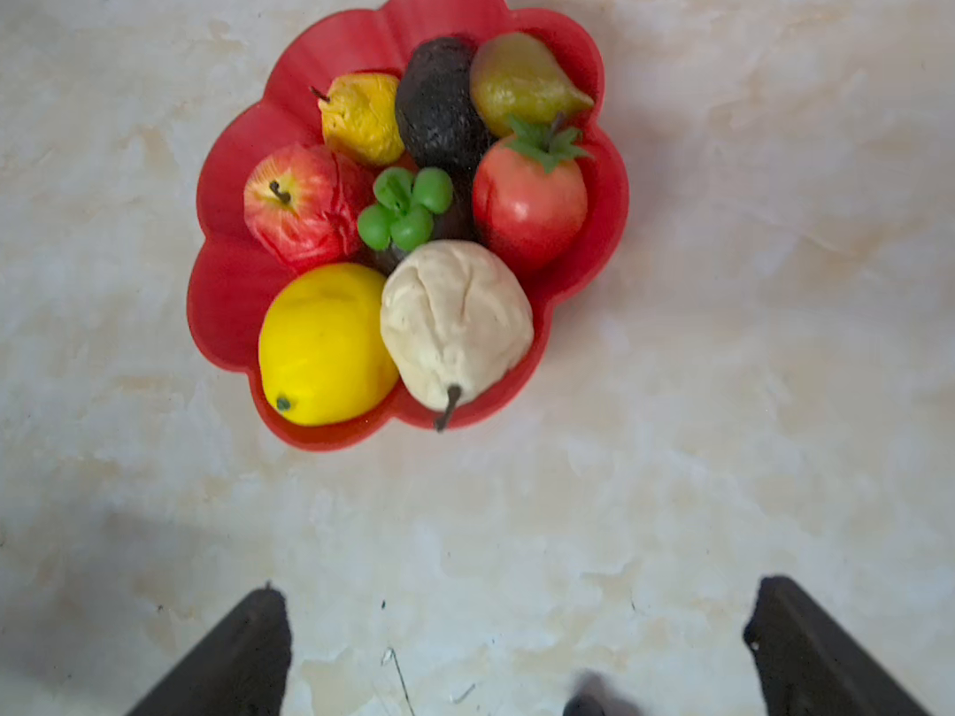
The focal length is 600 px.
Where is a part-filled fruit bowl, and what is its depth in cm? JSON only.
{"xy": [463, 210], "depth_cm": 30.8}
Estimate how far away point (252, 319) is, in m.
0.333
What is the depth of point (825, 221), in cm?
29.2
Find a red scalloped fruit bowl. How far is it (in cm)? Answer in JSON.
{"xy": [362, 41], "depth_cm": 36.5}
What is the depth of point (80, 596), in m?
0.351
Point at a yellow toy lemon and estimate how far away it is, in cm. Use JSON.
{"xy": [327, 369], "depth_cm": 26.5}
